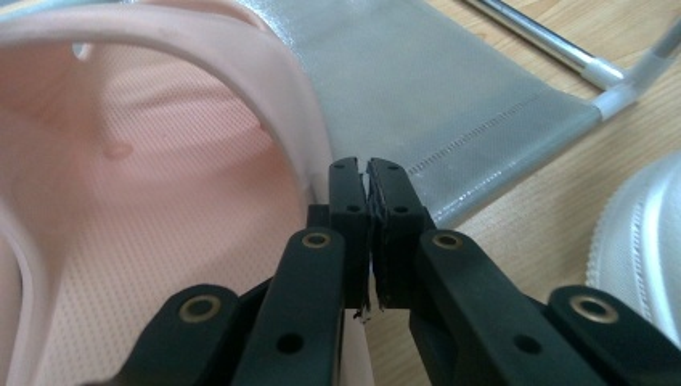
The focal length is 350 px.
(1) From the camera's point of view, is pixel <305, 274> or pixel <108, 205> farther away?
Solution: pixel <108, 205>
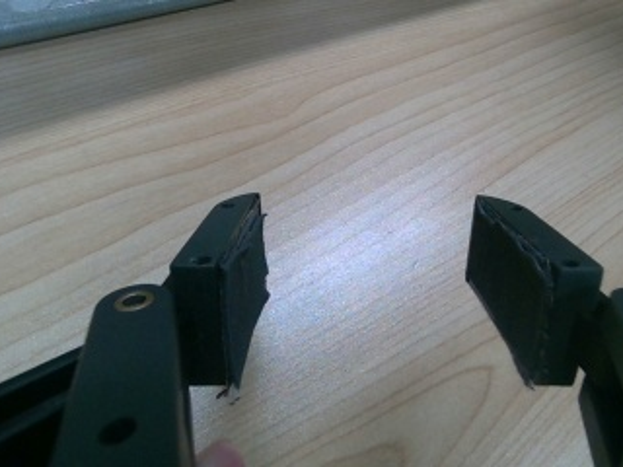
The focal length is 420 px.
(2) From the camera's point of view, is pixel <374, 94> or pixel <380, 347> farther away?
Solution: pixel <374, 94>
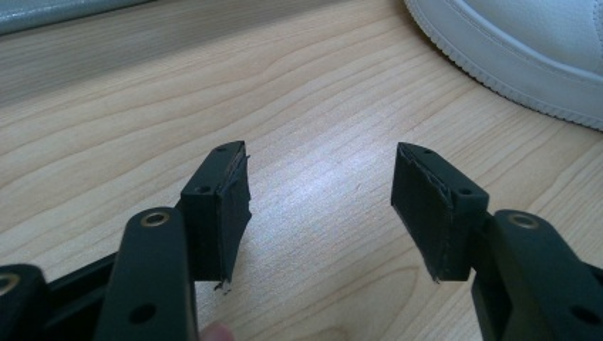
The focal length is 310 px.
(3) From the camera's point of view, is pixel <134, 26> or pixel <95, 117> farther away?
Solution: pixel <134, 26>
